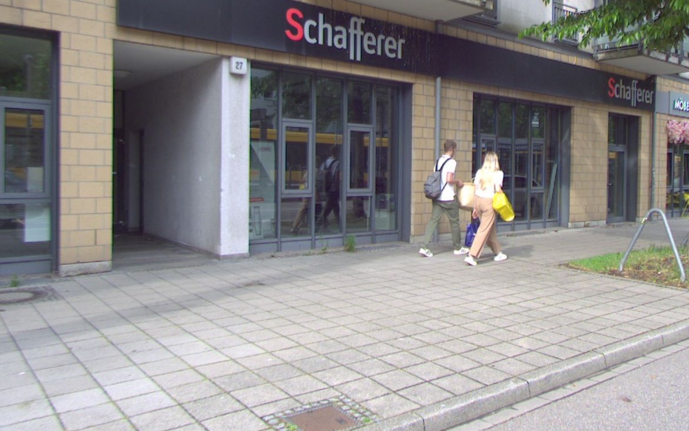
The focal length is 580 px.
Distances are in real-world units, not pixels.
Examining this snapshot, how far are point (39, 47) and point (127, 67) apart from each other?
1665 millimetres

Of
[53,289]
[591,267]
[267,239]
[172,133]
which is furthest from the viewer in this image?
[172,133]

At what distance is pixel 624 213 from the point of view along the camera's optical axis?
53.2ft

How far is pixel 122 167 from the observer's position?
522 inches

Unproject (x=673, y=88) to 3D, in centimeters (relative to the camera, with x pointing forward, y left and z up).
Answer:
(1659, -998, 369)

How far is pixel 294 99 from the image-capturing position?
19.6 meters

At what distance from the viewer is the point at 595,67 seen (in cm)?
1379

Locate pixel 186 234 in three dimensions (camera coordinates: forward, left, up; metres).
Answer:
(10.24, 2.63, -0.30)

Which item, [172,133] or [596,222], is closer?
[172,133]

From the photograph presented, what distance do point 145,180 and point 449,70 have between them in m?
6.40

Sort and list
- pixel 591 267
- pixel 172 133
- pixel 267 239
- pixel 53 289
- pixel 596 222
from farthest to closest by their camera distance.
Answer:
pixel 596 222 > pixel 172 133 > pixel 267 239 > pixel 591 267 > pixel 53 289

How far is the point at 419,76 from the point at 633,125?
339 inches

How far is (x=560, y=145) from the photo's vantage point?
559 inches

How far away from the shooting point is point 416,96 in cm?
1092

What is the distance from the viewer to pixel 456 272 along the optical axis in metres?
8.07

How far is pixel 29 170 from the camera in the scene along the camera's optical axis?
28.3 ft

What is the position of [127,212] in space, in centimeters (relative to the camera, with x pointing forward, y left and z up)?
(1310, 461, 8)

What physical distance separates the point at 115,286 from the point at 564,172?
433 inches

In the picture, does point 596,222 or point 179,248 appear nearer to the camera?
point 179,248

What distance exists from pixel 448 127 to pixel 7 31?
735 centimetres

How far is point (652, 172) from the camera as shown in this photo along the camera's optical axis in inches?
637

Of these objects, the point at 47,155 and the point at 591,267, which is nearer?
the point at 47,155

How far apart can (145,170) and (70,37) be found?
4.61 m
